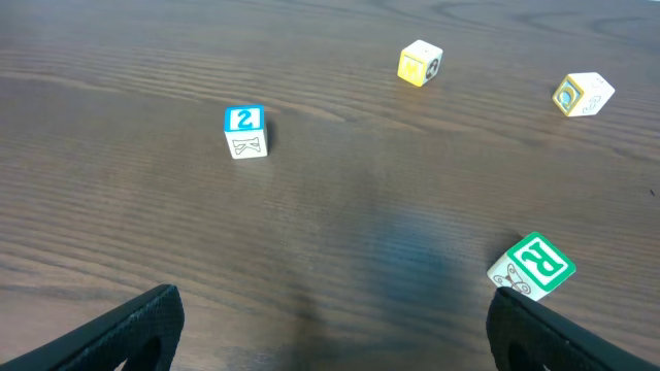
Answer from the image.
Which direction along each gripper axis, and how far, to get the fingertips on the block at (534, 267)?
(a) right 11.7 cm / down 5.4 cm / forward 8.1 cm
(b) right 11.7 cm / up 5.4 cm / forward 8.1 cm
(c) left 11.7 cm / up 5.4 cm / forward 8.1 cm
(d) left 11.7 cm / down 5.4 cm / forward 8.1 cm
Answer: a
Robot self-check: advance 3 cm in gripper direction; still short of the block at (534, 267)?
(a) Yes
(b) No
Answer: a
